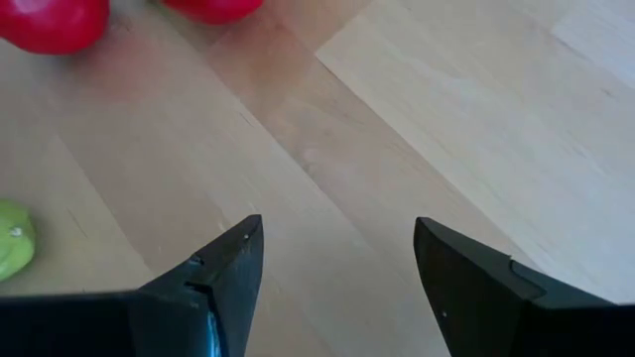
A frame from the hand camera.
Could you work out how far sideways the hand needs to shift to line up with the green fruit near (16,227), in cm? left: 15.7 centimetres
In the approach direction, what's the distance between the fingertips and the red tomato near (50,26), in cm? 8.7 centimetres
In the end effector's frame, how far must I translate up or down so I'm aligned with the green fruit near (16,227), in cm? down: 2.1 centimetres
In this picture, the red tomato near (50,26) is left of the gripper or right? left
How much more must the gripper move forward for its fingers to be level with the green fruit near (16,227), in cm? 4.2 centimetres
